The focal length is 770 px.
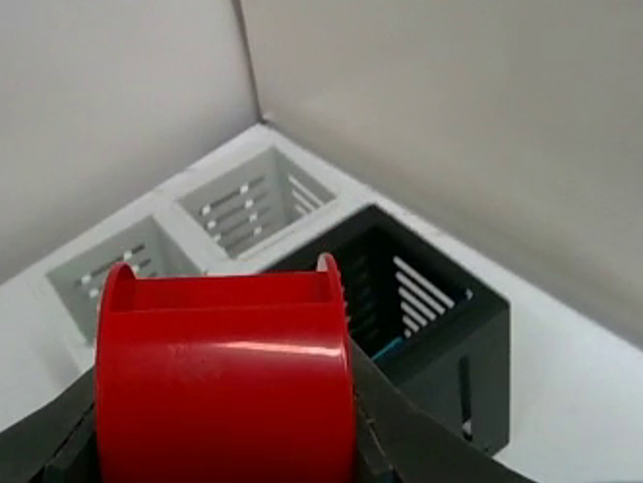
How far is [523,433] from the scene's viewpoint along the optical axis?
469mm

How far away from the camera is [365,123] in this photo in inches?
26.05

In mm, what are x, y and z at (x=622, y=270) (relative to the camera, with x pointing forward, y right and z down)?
(517, 198, 19)

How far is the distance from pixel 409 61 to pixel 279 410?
50.3cm

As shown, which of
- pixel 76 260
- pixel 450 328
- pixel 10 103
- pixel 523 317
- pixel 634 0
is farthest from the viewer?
pixel 10 103

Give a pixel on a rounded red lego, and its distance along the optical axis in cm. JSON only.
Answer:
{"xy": [225, 390], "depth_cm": 9.4}

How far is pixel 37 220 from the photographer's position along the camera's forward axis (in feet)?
2.239

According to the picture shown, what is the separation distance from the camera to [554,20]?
0.445 metres

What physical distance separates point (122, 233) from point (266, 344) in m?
0.388

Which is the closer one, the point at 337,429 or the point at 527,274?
the point at 337,429

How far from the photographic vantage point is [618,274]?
20.59 inches

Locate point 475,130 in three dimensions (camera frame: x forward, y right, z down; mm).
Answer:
(555, 109, -78)

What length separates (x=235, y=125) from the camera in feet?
2.583

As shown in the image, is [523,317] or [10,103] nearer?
[523,317]

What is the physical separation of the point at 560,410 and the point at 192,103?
17.58 inches

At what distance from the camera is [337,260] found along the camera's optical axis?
43.0 centimetres

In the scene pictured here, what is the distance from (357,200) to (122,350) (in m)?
0.360

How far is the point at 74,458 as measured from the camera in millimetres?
86
